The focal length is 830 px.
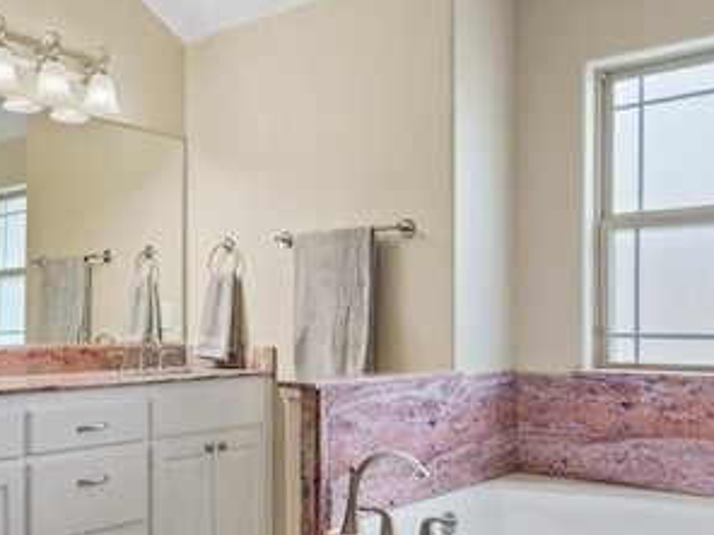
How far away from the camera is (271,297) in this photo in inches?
134

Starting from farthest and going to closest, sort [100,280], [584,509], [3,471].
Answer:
[100,280], [584,509], [3,471]

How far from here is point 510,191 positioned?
325cm

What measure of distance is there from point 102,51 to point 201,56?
493 mm

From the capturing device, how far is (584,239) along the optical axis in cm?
314

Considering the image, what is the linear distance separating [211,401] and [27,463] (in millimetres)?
775

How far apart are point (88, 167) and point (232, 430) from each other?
1193mm

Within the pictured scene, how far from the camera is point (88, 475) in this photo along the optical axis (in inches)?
103

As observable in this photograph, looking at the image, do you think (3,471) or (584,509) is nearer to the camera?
(3,471)

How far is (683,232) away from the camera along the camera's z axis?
3.04m

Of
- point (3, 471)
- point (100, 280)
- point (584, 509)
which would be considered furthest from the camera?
point (100, 280)

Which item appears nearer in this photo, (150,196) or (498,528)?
(498,528)

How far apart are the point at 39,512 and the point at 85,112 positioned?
5.14 ft

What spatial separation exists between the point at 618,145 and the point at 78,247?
213cm

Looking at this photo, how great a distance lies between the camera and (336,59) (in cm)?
325

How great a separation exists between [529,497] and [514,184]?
1.20 metres

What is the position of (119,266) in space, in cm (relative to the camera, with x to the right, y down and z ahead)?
(-99, 0, 344)

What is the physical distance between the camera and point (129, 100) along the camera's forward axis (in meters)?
3.47

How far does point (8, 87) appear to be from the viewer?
9.86ft

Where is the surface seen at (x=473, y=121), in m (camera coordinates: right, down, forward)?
(0.42, -0.52, 3.05)

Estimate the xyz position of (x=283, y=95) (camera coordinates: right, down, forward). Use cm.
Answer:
(-30, -69, 339)

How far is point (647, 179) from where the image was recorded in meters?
3.13

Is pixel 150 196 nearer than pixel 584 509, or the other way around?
pixel 584 509
